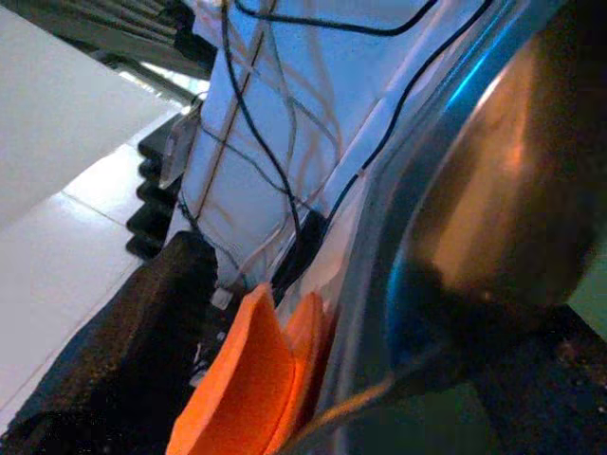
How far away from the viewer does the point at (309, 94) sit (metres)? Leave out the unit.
0.450
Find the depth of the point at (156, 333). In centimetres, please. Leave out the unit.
6.7
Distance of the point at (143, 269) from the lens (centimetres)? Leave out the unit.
7.9
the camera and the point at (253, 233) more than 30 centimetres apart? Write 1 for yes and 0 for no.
1
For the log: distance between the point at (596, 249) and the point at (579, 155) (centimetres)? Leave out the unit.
1.7
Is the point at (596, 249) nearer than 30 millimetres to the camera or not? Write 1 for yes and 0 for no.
0
